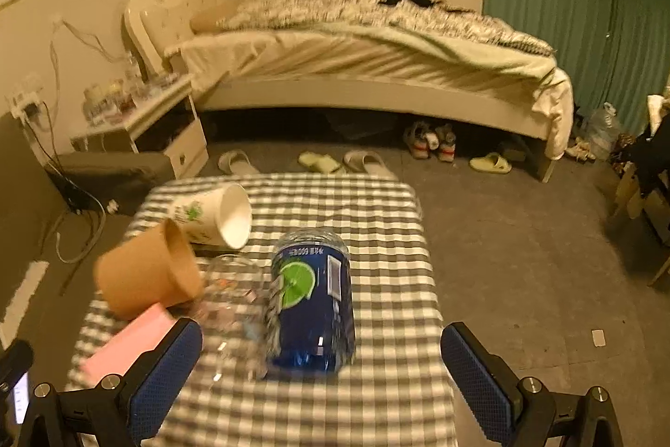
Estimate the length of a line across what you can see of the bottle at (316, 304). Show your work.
True size ≈ 6.4 cm
Edges: (268, 305), (352, 304)
Size in the image = sqrt((352 - 268)^2 + (305 - 304)^2) = 84 px
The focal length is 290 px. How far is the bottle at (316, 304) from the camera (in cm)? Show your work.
Depth = focal length * true size / size in the image = 290 * 6.4 / 84 = 22.1 cm
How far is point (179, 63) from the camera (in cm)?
108.1
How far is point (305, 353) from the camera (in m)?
0.184
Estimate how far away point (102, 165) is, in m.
0.612
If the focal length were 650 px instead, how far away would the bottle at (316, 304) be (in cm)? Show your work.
Depth = focal length * true size / size in the image = 650 * 6.4 / 84 = 49.5 cm
